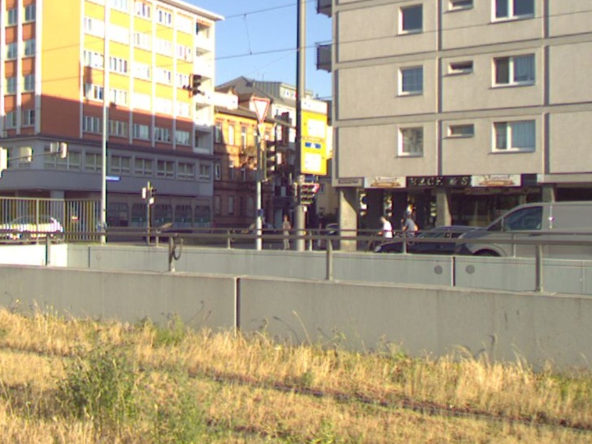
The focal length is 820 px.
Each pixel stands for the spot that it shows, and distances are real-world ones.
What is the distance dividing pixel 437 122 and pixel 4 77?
4050cm

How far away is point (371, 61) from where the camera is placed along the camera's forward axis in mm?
40279

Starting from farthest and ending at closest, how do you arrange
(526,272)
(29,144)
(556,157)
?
(29,144), (556,157), (526,272)

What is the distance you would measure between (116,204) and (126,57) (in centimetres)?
1319

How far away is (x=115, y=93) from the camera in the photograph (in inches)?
2832

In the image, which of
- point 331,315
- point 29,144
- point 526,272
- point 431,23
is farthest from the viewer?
point 29,144

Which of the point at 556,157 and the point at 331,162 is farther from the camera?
the point at 331,162

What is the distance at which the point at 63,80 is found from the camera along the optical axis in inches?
2582

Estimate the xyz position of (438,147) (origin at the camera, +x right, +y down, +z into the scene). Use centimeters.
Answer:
(620, -333, 3886)

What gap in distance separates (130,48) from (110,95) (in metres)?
5.33

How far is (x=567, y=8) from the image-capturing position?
119 ft

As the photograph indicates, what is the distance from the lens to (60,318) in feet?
32.6

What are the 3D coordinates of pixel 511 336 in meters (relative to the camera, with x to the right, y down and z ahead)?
(1.83, 0.96, 7.71)

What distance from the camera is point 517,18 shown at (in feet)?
122

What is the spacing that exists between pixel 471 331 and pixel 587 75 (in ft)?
101

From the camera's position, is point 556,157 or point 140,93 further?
point 140,93

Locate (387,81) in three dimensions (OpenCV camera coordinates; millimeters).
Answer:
(4132, -6432, 39854)

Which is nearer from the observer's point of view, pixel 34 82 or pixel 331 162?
pixel 331 162

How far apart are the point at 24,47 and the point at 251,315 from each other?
60924 mm

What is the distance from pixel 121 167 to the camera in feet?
238

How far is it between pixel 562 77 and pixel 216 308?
30.5 m

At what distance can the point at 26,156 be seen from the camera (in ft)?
174

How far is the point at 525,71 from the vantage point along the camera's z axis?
1478 inches
